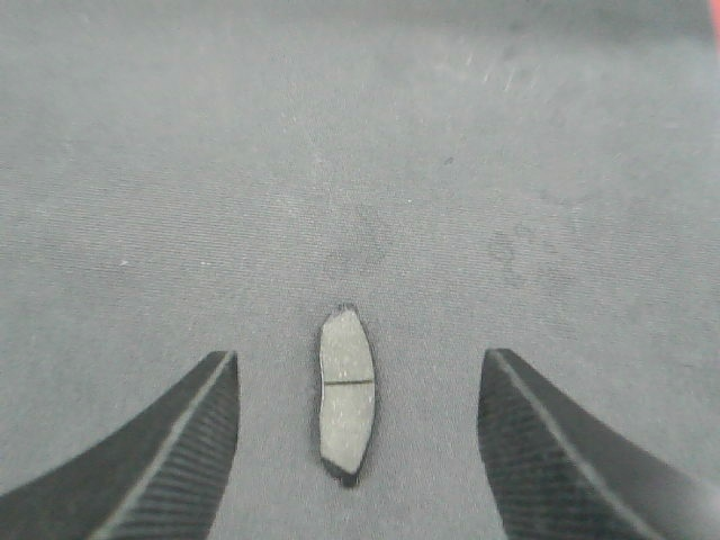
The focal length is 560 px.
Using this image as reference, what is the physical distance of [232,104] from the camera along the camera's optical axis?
45.2 centimetres

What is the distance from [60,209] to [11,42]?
0.577 ft

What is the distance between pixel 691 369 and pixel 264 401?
281 mm

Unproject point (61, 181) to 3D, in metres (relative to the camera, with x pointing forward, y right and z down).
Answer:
(0.418, -0.223, -0.052)

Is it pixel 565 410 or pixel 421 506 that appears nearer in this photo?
pixel 565 410

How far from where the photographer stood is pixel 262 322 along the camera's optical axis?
14.89 inches

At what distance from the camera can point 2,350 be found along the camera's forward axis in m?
0.367

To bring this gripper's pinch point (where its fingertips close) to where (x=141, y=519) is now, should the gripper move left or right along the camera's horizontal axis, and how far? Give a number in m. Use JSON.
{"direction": "left", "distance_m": 0.026}

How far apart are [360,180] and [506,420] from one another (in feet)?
1.098

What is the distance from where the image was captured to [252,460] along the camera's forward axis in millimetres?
343

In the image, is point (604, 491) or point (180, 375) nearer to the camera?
point (604, 491)

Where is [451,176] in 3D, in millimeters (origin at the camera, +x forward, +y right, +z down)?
(429, 71, -58)

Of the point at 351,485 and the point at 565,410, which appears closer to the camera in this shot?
the point at 565,410

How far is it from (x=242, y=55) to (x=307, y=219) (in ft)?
0.547

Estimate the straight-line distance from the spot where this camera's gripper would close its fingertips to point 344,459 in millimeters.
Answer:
234

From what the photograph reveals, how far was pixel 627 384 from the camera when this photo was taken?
0.366m

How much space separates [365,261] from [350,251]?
1.3 cm

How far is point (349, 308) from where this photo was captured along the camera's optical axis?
0.377m

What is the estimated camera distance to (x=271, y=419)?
0.353 m

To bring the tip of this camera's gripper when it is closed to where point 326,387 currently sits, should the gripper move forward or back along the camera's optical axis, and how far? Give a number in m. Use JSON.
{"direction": "forward", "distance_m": 0.232}

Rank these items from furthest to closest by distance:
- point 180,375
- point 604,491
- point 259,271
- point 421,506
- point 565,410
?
1. point 259,271
2. point 180,375
3. point 421,506
4. point 565,410
5. point 604,491

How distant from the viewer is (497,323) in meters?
0.381

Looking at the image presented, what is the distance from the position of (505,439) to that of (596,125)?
407 mm

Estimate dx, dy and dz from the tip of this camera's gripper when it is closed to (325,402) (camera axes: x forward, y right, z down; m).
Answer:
(0.228, -0.021, 0.064)

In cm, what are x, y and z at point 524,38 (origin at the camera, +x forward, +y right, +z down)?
(48.8, 14.4, -18.6)

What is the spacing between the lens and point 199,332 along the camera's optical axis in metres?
0.374

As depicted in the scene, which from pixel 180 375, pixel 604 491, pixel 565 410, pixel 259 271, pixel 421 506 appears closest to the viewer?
pixel 604 491
